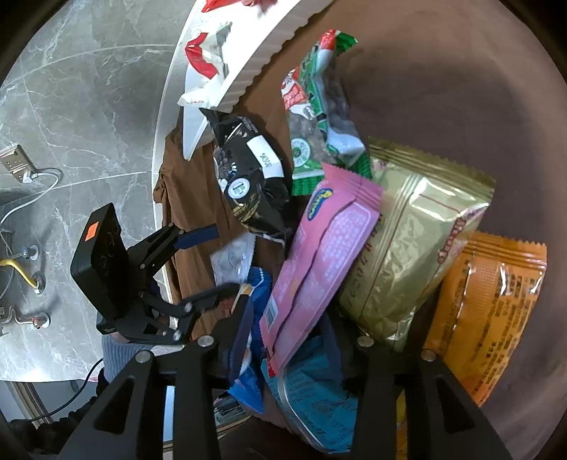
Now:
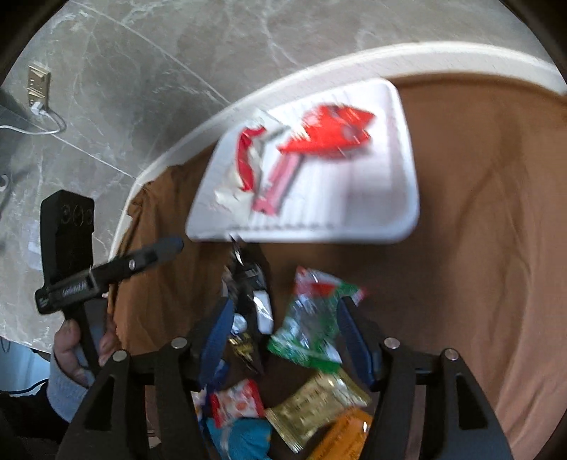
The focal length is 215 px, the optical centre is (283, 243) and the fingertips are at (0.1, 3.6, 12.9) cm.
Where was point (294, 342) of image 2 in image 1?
[310, 165]
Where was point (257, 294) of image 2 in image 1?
[251, 143]
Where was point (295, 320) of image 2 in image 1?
[302, 138]
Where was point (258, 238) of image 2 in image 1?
[233, 98]
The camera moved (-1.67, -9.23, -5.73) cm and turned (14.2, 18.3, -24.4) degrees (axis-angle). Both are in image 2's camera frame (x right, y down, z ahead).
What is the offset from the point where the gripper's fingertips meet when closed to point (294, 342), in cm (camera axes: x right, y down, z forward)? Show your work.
In image 1: (310, 165)
Lens distortion: too large to triangulate
Estimated depth: about 16.2 cm
Right of the camera: about 0.9 cm
Down from the camera: about 8.0 cm
Offset = (right, down, depth) - fingertips = (0.9, 8.0, 16.2) - (0.1, 3.6, 12.9) = (0.8, 4.4, 3.3) cm
Between the fingers? no
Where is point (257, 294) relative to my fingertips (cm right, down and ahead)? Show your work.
In image 1: (251, 143)
Lens distortion: small
Corrected for the turn = (251, 143) rotated by (-14.2, -18.3, 24.4) degrees = (217, 178)
Disparity in y = 178 - 294 = -116 px
Pixels from centre = 178 - 243 = -65 px
Depth = (focal length * move down - pixels from centre * move ahead) / disparity = (215 * (-9.23) - (-65) * (-5.73)) / (-116) = (-1984.45 - 372.45) / (-116) = -2356.9 / (-116) = 20.3 cm
Right of the camera = (x - centre x) * depth / focal length = (257 - 283) * 20.3 / 215 = -2.5 cm
Down from the camera = (y - centre y) * depth / focal length = (294 - 243) * 20.3 / 215 = 4.8 cm
Offset = (right, down, depth) - fingertips = (-2.5, 4.8, 20.3) - (0.1, 3.6, 12.9) = (-2.6, 1.2, 7.4) cm
Between the fingers? no
